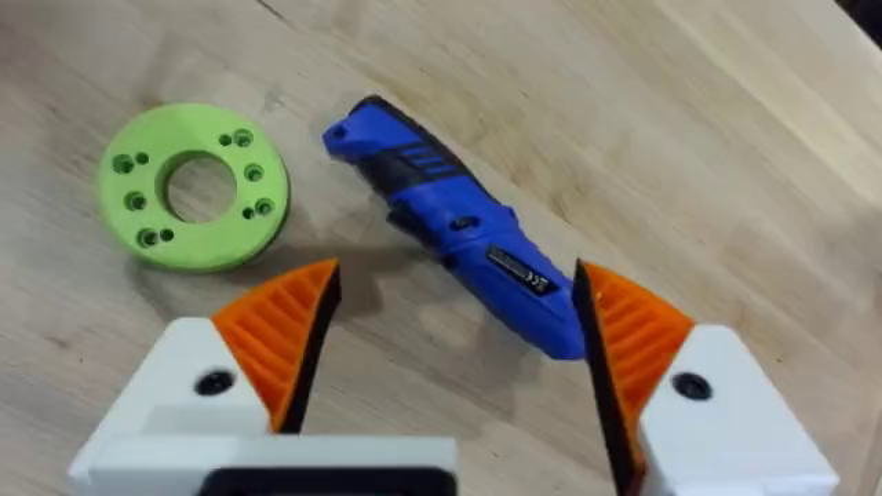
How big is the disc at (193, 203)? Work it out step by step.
True span: about 8.3 cm
Endpoints: (193, 104), (193, 270)
Span in the image = 270 - 104 = 166 px
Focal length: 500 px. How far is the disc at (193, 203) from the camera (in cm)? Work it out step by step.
Distance = focal length * true span / span in the image = 500 * 8.3 / 166 = 25.0 cm
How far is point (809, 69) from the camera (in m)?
0.378
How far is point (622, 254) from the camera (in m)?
0.330
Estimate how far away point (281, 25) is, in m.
0.283
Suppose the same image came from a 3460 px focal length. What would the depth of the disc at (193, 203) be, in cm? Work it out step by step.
Distance = focal length * true span / span in the image = 3460 * 8.3 / 166 = 173.0 cm
